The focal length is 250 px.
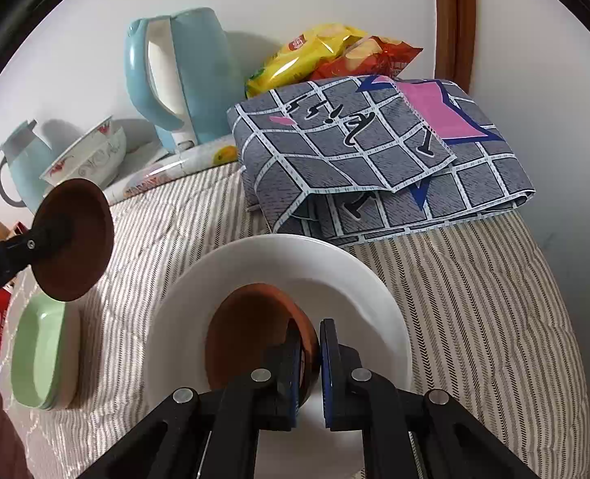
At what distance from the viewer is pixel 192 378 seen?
0.356 feet

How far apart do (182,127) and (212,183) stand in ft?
0.295

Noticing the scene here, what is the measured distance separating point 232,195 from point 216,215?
0.093 feet

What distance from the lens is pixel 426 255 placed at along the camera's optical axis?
17.2cm

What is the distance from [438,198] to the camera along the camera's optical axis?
186 mm

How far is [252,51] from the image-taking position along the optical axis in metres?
0.333

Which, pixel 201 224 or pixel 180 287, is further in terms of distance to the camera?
pixel 201 224

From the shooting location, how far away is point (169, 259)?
21.4 cm

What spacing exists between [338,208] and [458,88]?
227 mm

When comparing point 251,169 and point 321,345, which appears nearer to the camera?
point 321,345

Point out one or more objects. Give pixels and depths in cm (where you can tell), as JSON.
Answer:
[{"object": "folded grey checked cloth", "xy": [370, 156], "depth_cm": 19.9}, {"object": "white plate", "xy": [264, 265], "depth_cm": 13.1}, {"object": "green dishes", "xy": [41, 351]}]

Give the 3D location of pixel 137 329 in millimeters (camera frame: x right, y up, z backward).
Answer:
(-137, -73, -174)

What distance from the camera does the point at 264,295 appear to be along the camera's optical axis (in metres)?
0.121

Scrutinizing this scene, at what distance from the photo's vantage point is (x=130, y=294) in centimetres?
19.9

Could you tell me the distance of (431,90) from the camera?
0.676 feet

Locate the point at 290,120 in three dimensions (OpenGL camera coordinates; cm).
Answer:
(-0.6, 11.2, -21.8)

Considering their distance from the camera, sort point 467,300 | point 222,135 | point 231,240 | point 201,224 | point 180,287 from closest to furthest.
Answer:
point 180,287
point 467,300
point 231,240
point 201,224
point 222,135

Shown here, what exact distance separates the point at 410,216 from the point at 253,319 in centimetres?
14.5
